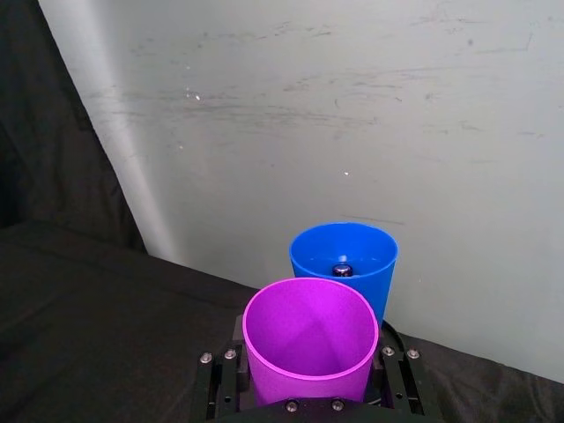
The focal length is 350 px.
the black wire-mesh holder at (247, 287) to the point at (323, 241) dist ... Not in frame
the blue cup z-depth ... 24.7cm
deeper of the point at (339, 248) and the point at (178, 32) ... The point at (178, 32)
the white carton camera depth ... Not found
